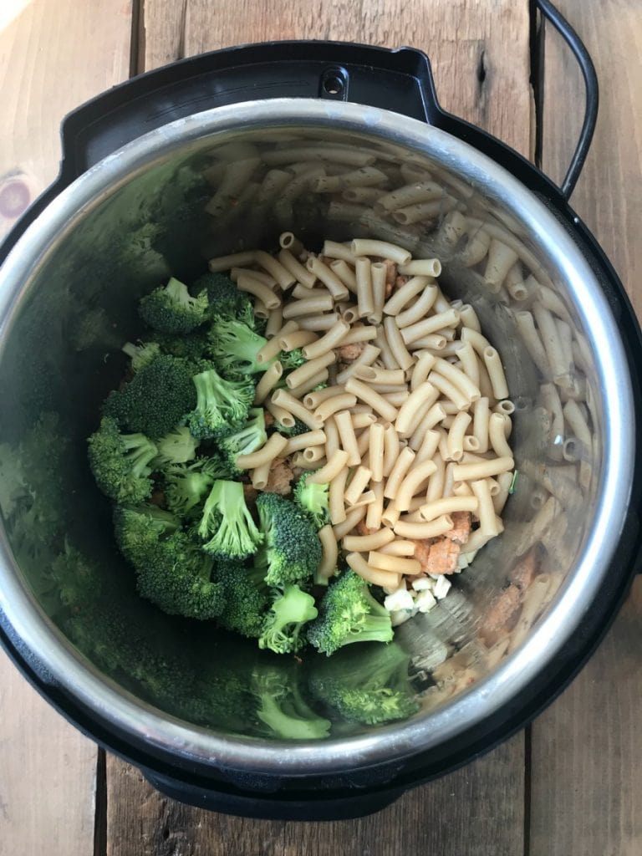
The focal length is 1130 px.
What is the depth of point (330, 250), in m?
0.57
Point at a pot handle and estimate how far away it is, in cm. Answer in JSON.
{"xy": [276, 802], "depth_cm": 48.1}
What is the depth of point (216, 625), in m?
0.56
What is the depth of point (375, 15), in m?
0.58
